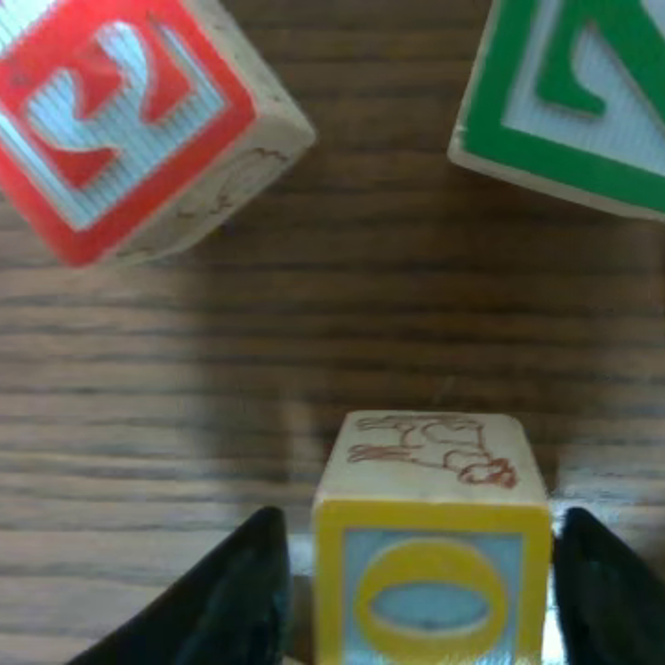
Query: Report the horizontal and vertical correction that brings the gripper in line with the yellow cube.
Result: 0.1 in to the right, then 0.8 in up
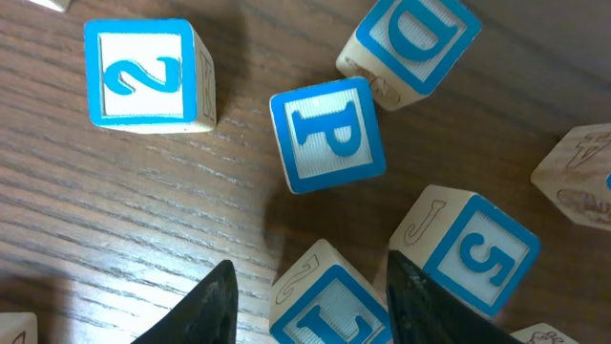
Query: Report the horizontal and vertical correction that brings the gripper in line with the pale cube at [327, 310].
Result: 0.3 in to the right, then 0.2 in down
